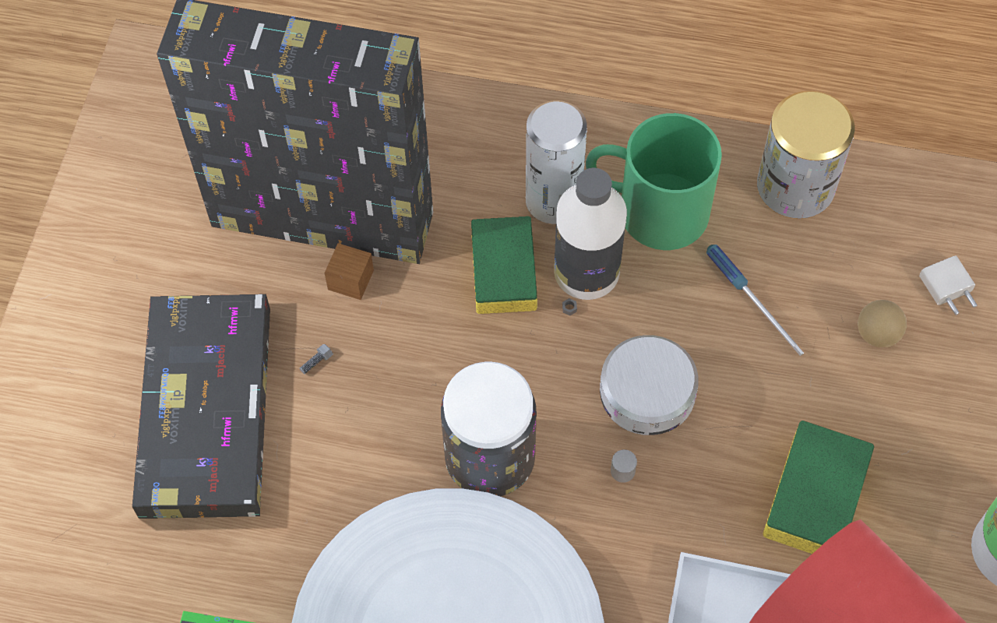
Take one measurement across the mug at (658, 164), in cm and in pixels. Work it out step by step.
Actual size ≈ 11.7 cm
Endpoints: (635, 128), (702, 231)
Apparent size = √((702 − 635)² + (231 − 128)²) = 123 px
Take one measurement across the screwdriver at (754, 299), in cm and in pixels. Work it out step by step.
Actual size ≈ 13.3 cm
Endpoints: (709, 246), (802, 355)
Apparent size = √((802 − 709)² + (355 − 246)²) = 143 px
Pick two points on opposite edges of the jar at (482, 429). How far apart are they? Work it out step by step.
Actual size ≈ 7.6 cm
Endpoints: (442, 429), (535, 429)
Apparent size = 535 − 442 = 93 px
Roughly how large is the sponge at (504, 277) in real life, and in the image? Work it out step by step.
Actual size ≈ 9.0 cm
Endpoints: (501, 217), (507, 311)
Apparent size = √((507 − 501)² + (311 − 217)²) = 94 px
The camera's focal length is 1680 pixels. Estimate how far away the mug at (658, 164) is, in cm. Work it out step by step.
Distance = focal length × actual size ÷ apparent size = 1680 × 11.7 ÷ 123 = 159.8 cm
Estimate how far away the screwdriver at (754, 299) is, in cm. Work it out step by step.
Distance = focal length × actual size ÷ apparent size = 1680 × 13.3 ÷ 143 = 156.3 cm
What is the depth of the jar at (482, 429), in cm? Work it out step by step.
Distance = focal length × actual size ÷ apparent size = 1680 × 7.6 ÷ 93 = 137.3 cm
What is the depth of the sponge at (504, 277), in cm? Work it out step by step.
Distance = focal length × actual size ÷ apparent size = 1680 × 9.0 ÷ 94 = 160.9 cm
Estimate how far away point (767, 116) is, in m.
2.534
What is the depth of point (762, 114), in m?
2.536
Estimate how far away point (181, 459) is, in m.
1.435
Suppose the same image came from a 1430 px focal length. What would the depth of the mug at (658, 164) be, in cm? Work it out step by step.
Distance = focal length × actual size ÷ apparent size = 1430 × 11.7 ÷ 123 = 136.0 cm
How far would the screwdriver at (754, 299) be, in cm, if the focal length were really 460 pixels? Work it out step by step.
Distance = focal length × actual size ÷ apparent size = 460 × 13.3 ÷ 143 = 42.8 cm
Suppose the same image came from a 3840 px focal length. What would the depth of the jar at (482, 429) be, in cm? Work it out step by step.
Distance = focal length × actual size ÷ apparent size = 3840 × 7.6 ÷ 93 = 313.8 cm
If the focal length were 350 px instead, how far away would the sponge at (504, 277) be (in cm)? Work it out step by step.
Distance = focal length × actual size ÷ apparent size = 350 × 9.0 ÷ 94 = 33.5 cm
